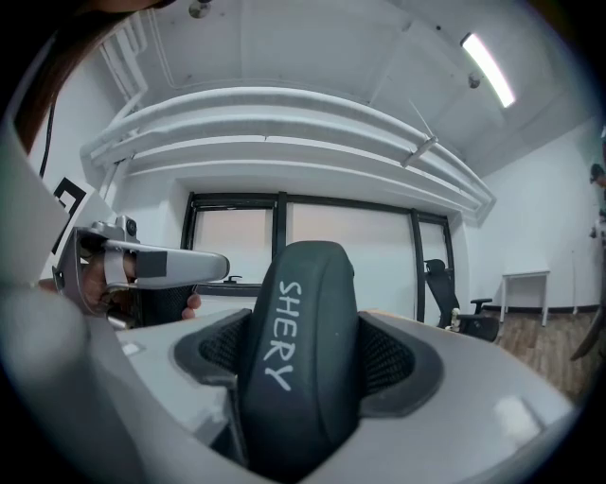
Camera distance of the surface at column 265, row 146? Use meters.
1.011
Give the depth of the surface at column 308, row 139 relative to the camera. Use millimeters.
919
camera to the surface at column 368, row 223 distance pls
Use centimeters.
154.6
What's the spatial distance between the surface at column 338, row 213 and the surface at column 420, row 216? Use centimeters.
128.5
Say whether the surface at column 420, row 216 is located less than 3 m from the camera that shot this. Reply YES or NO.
YES.
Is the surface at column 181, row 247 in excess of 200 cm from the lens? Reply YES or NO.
NO.
